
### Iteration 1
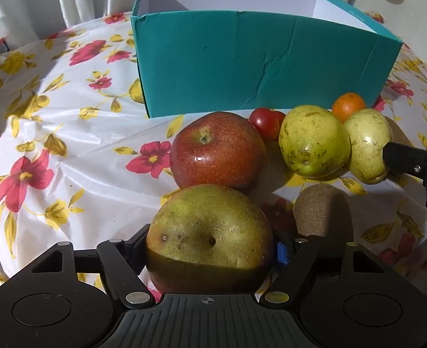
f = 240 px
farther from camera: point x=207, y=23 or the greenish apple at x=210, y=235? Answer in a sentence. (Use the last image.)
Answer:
Seen from the camera, of point x=207, y=23 and the greenish apple at x=210, y=235 the further one is point x=207, y=23.
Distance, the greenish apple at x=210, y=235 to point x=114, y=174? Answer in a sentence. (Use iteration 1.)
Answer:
The distance separating the greenish apple at x=210, y=235 and point x=114, y=174 is roughly 119 mm.

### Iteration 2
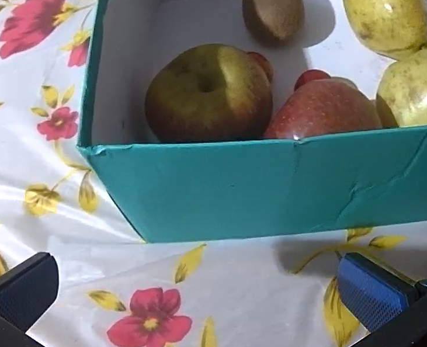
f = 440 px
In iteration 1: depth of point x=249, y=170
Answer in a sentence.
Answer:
Looking through the camera, point x=249, y=170 is about 145 mm away.
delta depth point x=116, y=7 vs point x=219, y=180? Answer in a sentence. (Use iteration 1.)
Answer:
Along the optical axis, point x=116, y=7 is offset behind point x=219, y=180 by 235 mm.
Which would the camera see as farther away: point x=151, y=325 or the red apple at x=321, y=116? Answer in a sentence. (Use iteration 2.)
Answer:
Between point x=151, y=325 and the red apple at x=321, y=116, the more distant from the lens is point x=151, y=325.
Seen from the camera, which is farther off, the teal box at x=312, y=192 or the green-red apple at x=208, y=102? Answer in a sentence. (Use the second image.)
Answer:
Between the green-red apple at x=208, y=102 and the teal box at x=312, y=192, the one that lies farther from the camera is the green-red apple.
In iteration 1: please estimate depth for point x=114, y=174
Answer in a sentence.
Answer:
The estimated depth of point x=114, y=174 from the camera is 184 mm.
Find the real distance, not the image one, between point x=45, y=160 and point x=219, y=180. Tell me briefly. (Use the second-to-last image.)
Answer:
Straight-line distance, point x=45, y=160 to point x=219, y=180: 173 mm.
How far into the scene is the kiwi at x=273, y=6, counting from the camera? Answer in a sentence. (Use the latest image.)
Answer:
Seen from the camera, the kiwi at x=273, y=6 lies at a depth of 274 mm.
